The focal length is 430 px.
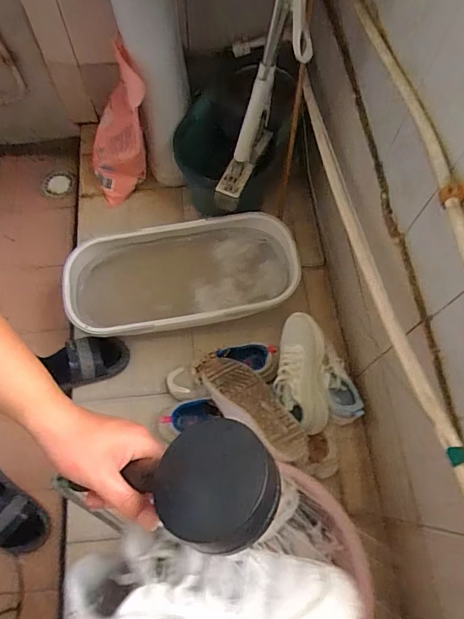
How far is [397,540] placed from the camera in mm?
795

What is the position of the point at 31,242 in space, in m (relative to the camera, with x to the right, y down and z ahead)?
(-0.579, -0.194, 1.217)

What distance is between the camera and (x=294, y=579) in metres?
0.363

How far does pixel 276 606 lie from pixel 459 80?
2.074 feet

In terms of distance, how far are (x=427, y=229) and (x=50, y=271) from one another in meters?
0.950

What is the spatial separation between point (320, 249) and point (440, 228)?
17.72 inches

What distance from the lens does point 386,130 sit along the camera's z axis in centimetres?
75.4

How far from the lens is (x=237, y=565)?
1.243 ft

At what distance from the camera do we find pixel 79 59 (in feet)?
3.546

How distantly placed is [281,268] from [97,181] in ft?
1.863

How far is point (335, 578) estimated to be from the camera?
0.360 m

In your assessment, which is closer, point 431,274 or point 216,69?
point 431,274

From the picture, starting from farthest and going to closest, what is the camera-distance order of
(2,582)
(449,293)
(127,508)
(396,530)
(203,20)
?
1. (203,20)
2. (2,582)
3. (396,530)
4. (449,293)
5. (127,508)

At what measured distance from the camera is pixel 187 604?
0.350 m

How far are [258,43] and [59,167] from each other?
675 millimetres

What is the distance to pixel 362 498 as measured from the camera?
2.866ft

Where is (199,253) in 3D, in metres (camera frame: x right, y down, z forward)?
(-0.080, -0.136, 1.038)

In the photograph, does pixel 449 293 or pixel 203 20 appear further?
pixel 203 20

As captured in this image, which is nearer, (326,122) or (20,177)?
(326,122)

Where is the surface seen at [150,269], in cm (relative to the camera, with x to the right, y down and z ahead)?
(-19.6, -9.5, 101.9)

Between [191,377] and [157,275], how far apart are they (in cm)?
26.1

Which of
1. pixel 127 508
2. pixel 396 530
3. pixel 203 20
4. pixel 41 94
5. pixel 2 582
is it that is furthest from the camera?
pixel 41 94

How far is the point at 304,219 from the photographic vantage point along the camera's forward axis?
3.571 feet
